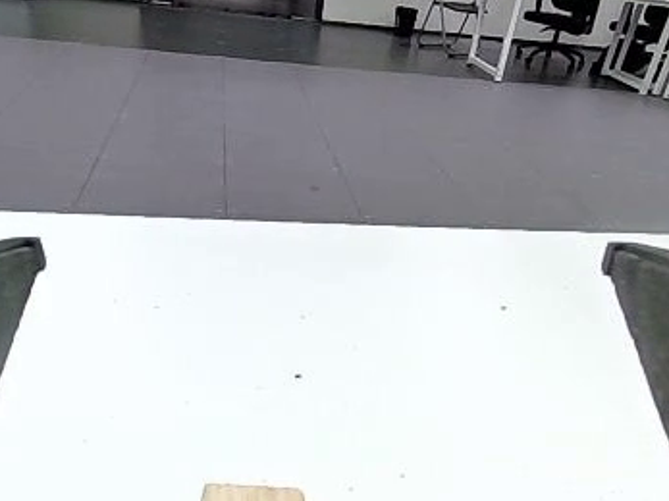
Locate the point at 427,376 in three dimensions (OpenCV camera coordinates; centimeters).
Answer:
(4.8, 6.5, 30.9)

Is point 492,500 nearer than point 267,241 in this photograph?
Yes

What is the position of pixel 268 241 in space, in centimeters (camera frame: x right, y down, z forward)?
(-4.6, -0.6, 40.8)

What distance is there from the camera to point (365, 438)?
0.267 m

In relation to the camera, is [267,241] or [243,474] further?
[267,241]

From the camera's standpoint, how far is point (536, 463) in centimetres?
26.9

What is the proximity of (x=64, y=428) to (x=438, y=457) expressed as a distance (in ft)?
0.527

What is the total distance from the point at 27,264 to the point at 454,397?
0.244 m

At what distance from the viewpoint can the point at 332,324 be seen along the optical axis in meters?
0.336

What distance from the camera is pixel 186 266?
368 mm

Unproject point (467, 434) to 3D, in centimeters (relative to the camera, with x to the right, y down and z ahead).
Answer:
(6.2, 8.5, 27.9)

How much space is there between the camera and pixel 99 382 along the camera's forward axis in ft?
0.900

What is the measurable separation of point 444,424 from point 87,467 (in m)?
0.156

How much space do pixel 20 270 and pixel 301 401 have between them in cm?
20.5

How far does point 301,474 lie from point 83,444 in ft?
0.296

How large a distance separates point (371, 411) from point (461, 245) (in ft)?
0.637

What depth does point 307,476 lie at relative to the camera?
0.245 m

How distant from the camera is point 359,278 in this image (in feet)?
1.248

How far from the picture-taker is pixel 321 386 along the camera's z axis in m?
0.292

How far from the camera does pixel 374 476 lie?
0.250 meters
